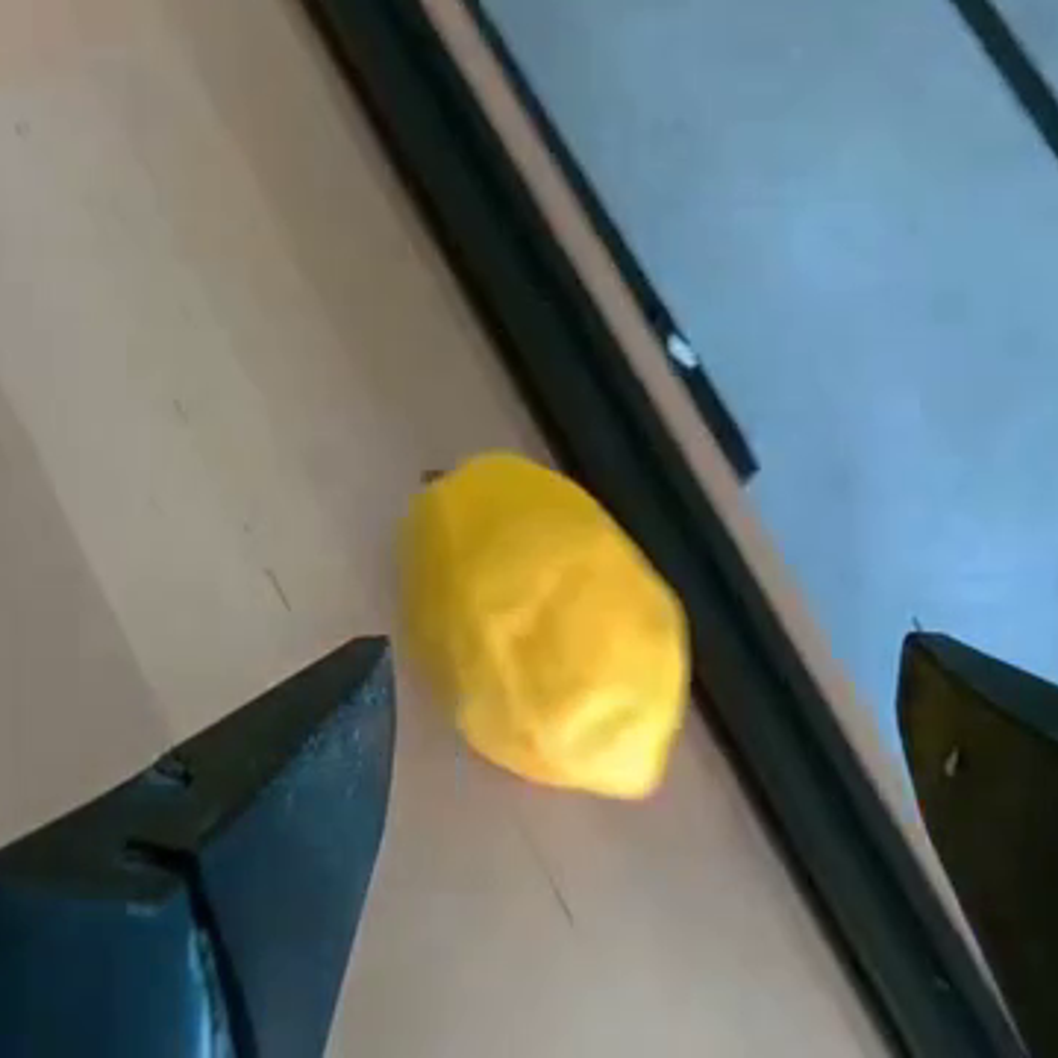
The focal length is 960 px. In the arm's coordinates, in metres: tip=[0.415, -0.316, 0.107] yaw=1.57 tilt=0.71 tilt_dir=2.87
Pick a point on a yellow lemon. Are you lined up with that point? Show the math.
Yellow lemon: at (545, 621)
Where the gripper would land if lowered straight down: (529, 740)
Offset right in the picture ≈ 0.001 m
Offset up in the picture ≈ 0.019 m
Picture right, in the arm's axes = (cos(yaw), sin(yaw)) = (cos(1.57), sin(1.57)) = (0.001, 1.000)
Picture up, in the arm's axes = (-sin(yaw), cos(yaw)) = (-1.000, 0.001)
Move = offset right × picture right + offset up × picture up = 0.001 × (0.001, 1.000) + 0.019 × (-1.000, 0.001) = (-0.019, 0.001) m
New position = tip + move = (0.415, -0.316) + (-0.019, 0.001) = (0.396, -0.315) m
Length of the move = √((-0.019)² + 0.001²) = 0.019 m
Lined up (within 0.02 m)? 0.019 < 0.02, so yes
